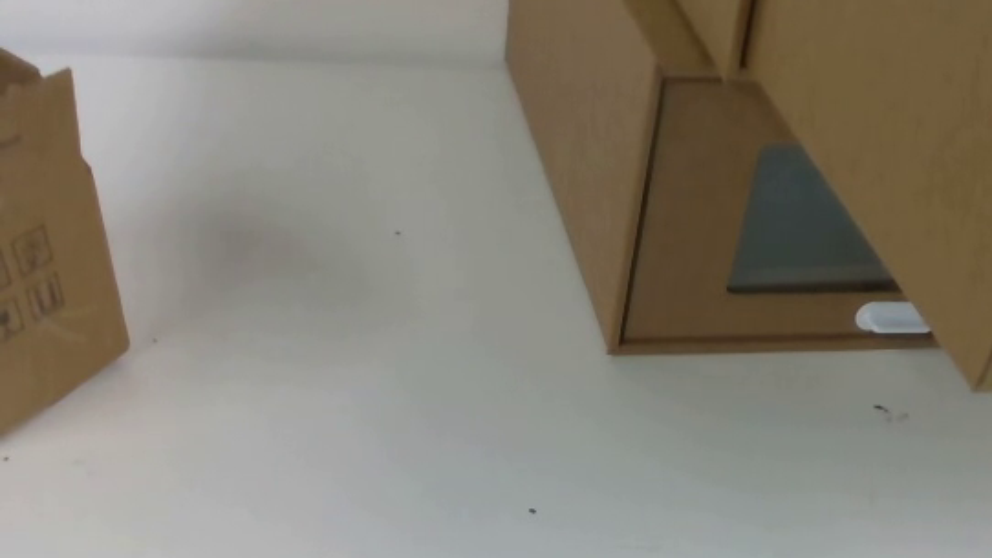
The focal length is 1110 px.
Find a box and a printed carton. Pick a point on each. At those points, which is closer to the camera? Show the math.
Box: pixel (916, 143), depth ≈ 31.7 cm
Printed carton: pixel (46, 251), depth ≈ 42.4 cm
Compare the depths: 31.7 < 42.4
Closer to the camera: box
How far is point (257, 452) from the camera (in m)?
0.453
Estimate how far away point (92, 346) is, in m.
0.467
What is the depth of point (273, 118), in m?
0.686
